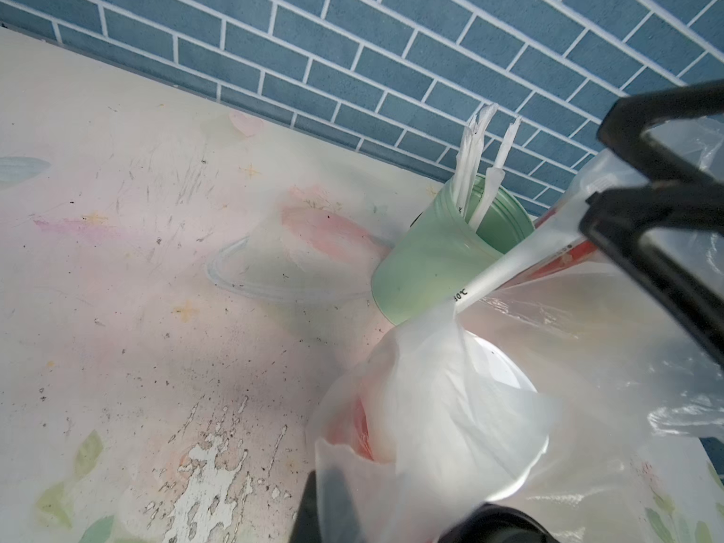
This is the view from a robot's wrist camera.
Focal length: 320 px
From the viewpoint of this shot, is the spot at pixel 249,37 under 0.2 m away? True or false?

False.

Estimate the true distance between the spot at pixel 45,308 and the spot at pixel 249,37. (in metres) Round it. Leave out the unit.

0.39

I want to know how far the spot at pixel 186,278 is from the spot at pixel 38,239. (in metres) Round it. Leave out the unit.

0.13

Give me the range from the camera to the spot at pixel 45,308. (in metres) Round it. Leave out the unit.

0.24

